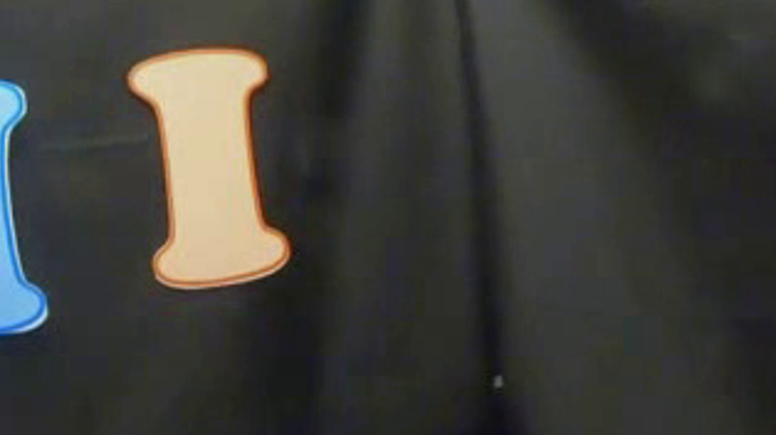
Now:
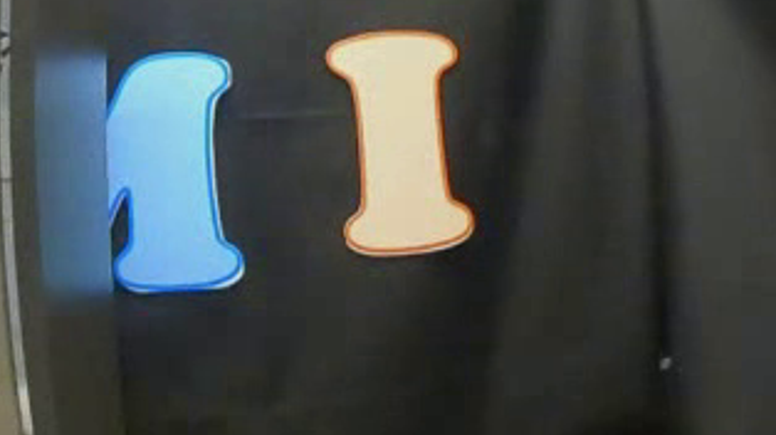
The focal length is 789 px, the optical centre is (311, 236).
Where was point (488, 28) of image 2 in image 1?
[302, 44]
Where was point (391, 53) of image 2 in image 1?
[198, 73]
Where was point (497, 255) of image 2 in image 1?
[317, 282]
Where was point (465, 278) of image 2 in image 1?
[284, 307]
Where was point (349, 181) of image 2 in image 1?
[156, 211]
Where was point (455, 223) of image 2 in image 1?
[270, 251]
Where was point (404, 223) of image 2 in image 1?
[215, 253]
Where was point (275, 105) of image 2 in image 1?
[75, 132]
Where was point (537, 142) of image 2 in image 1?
[356, 162]
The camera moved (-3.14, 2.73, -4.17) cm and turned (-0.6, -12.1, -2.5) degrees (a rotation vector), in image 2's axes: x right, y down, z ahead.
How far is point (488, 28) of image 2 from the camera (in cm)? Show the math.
Same point in image 1: (302, 44)
Lens distortion: too large to triangulate
Estimated depth ≈ 90.0 cm
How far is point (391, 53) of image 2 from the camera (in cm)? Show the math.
Same point in image 1: (198, 73)
Lens distortion: too large to triangulate
Estimated depth ≈ 87.9 cm
